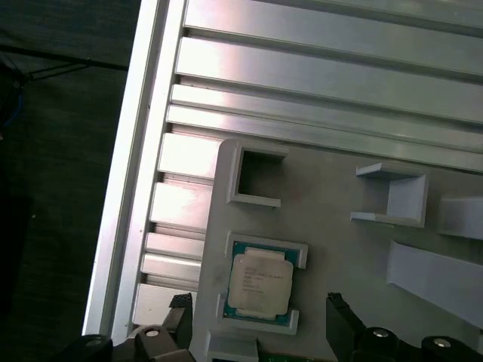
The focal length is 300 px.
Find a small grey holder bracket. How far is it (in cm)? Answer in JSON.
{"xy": [408, 182], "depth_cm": 20.6}
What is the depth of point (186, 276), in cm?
23.2
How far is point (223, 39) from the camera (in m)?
0.245
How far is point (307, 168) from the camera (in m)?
0.231
